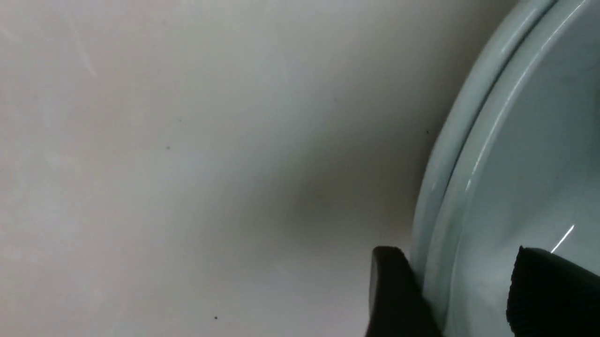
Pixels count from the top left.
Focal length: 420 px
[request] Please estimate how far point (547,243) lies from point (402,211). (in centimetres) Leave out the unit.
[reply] 6.5
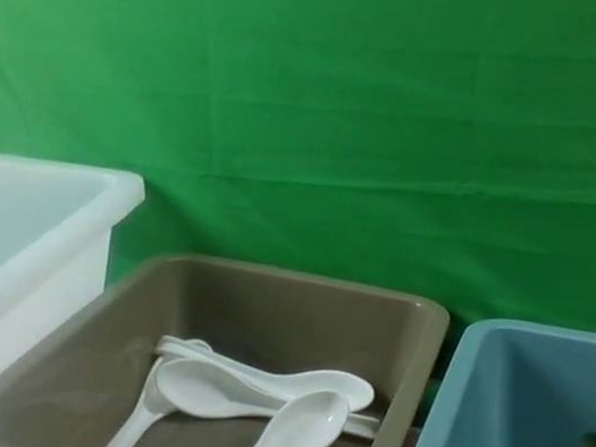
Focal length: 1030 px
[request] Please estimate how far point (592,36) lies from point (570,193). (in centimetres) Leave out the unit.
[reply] 10.1
